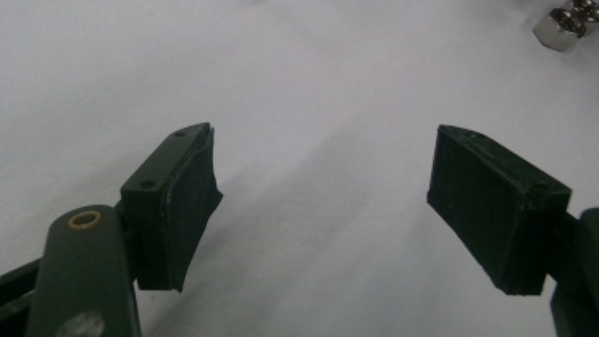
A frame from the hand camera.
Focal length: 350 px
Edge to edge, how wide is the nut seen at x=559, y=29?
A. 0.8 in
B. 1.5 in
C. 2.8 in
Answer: A
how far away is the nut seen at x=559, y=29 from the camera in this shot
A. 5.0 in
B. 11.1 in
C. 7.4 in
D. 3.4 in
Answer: C
